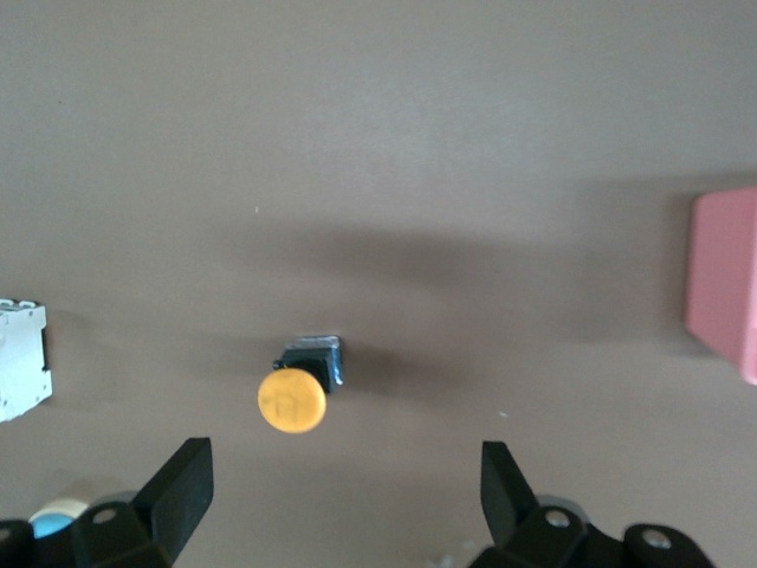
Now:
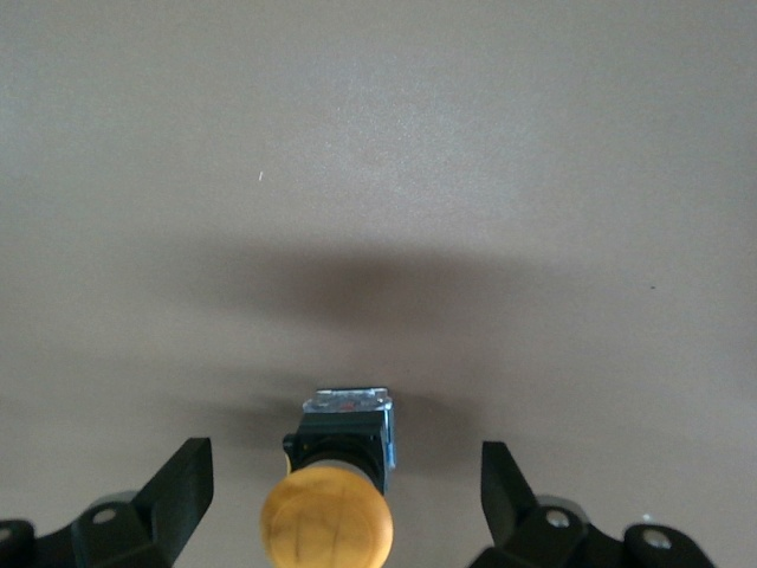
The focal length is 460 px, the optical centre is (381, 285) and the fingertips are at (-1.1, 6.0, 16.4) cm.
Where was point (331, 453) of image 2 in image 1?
[298, 367]
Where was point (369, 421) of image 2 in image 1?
[321, 353]
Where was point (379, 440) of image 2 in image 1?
[325, 363]
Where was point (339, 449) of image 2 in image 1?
[303, 365]
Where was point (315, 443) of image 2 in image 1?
[290, 363]
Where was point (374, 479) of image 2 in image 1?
[321, 383]
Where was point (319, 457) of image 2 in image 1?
[291, 368]
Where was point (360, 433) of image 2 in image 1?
[315, 359]
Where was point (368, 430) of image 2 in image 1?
[320, 357]
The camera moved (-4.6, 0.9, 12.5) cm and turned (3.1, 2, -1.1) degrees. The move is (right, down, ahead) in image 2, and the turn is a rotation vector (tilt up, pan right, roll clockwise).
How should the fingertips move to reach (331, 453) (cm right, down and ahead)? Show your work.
In image 1: (298, 367)
Lens distortion: small
With the camera's turn undone = (298, 367) rotated by (-3.1, -2, 1.1) degrees = (278, 392)
Shift in y = 392 - 453 = -61 px
Pixels from centre = 392 - 285 = 107 px
Depth = (focal length · move down - pixels from centre · move ahead) / shift = (460 · 0.9 - 107 · 12.5) / (-61) = (414 - 1337.5) / (-61) = -923.5 / (-61) = 15.1 cm
Right of the camera = (x - centre x) · depth / focal length = (331 - 381) · 15.1 / 460 = -1.6 cm
Down from the camera = (y - centre y) · depth / focal length = (453 - 285) · 15.1 / 460 = 5.5 cm
From the fingertips = (right, down, depth) - fingertips = (-1.6, 5.5, 15.1) - (-1.1, 6.0, 16.4) = (-0.5, -0.5, -1.3) cm
Is that point where the fingertips would close? yes
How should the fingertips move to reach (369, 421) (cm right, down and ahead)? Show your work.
In image 1: (321, 353)
Lens distortion: small
With the camera's turn undone = (321, 353) rotated by (-3.1, -2, 1.1) degrees = (302, 378)
Shift in x = 302 - 369 = -67 px
Pixels from centre = 302 - 381 = -79 px
Depth = (focal length · move right - pixels from centre · move ahead) / shift = (460 · (-4.6) - (-79) · 12.5) / (-67) = (-2116 - (-987.5)) / (-67) = -1128.5 / (-67) = 16.8 cm
Right of the camera = (x - centre x) · depth / focal length = (369 - 381) · 16.8 / 460 = -0.4 cm
Down from the camera = (y - centre y) · depth / focal length = (421 - 285) · 16.8 / 460 = 5.0 cm
From the fingertips = (right, down, depth) - fingertips = (-0.4, 5.0, 16.8) - (-1.1, 6.0, 16.4) = (0.7, -1.0, 0.4) cm
Is that point where the fingertips would close? maybe
